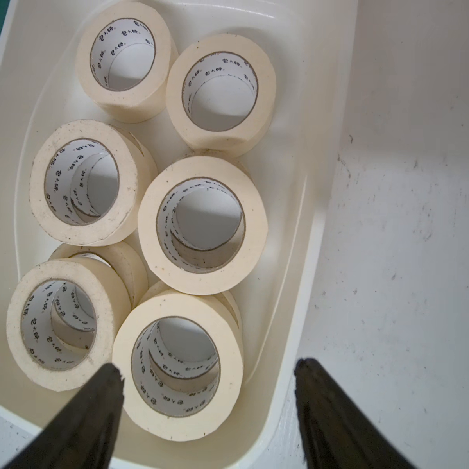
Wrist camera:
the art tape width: 0.116 m
